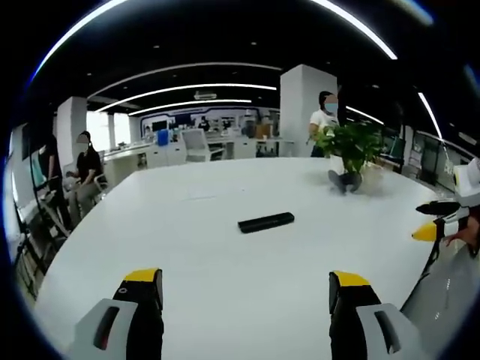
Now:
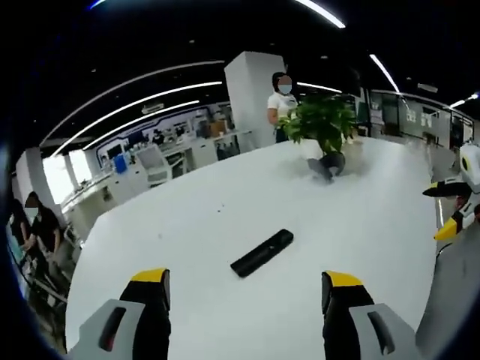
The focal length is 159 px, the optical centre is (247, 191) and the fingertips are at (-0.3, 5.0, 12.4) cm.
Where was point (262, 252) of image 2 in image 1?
[267, 221]
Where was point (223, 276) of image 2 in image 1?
[228, 230]
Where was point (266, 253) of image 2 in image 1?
[269, 223]
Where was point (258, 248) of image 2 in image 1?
[264, 218]
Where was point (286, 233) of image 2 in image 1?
[290, 215]
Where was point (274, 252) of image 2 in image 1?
[276, 224]
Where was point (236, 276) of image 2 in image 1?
[239, 231]
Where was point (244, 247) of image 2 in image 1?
[253, 216]
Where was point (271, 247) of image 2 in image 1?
[275, 221]
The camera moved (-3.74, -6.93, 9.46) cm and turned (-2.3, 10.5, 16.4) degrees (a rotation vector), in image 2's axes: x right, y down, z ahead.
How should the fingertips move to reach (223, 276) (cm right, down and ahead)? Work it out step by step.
Same point in image 1: (228, 230)
Lens distortion: too large to triangulate
Depth by eye: about 28.1 cm
Right of the camera: about -4.9 cm
Down from the camera: about 16.8 cm
Offset = (right, down, depth) - fingertips = (-4.9, 16.8, 28.1) - (-0.3, 5.0, 12.4) = (-4.6, 11.8, 15.7) cm
Between the fingers? no
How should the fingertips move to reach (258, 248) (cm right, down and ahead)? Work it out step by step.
Same point in image 1: (264, 218)
Lens distortion: too large to triangulate
Depth by eye: about 32.1 cm
Right of the camera: about 2.2 cm
Down from the camera: about 12.0 cm
Offset = (right, down, depth) - fingertips = (2.2, 12.0, 32.1) - (-0.3, 5.0, 12.4) = (2.5, 7.0, 19.7) cm
Between the fingers? no
